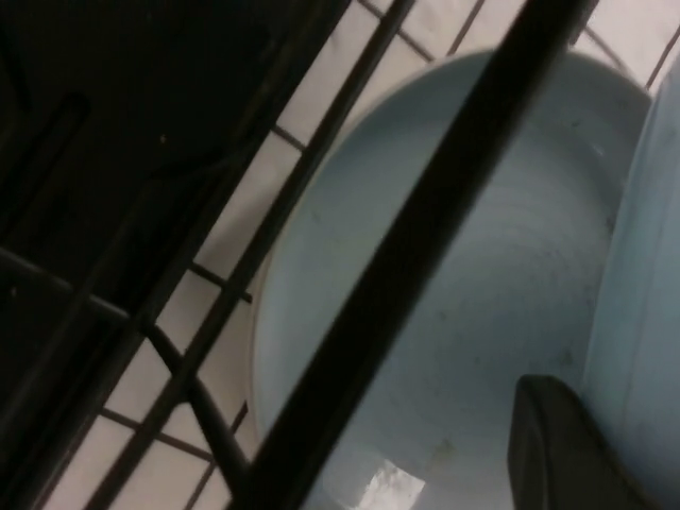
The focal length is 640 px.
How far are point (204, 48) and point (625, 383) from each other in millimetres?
149

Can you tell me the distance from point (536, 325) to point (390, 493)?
0.08 meters

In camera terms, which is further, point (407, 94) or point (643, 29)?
point (643, 29)

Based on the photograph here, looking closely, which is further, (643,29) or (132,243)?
(643,29)

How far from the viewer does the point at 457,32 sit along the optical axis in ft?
0.74

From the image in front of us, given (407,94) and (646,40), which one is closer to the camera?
(407,94)

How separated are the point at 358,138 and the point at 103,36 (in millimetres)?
78

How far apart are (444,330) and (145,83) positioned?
12.8 cm

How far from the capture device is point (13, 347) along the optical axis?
0.580 feet

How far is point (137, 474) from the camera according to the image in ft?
0.65

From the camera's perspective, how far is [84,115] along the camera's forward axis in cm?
17.9

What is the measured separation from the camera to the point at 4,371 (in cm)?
17.7

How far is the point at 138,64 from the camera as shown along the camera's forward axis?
0.602 feet

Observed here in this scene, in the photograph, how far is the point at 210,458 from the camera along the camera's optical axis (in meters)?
0.21

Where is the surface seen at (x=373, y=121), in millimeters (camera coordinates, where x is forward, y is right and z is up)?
(200, 10, 43)

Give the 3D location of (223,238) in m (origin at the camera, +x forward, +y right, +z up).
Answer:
(0.199, -0.037, 0.007)

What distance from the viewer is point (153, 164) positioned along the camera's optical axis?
7.38 inches

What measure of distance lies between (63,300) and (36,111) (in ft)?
0.17

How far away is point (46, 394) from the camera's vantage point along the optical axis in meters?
0.18

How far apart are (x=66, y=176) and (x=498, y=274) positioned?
14.8 cm

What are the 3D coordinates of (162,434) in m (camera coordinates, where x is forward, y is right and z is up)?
(0.198, -0.055, -0.053)
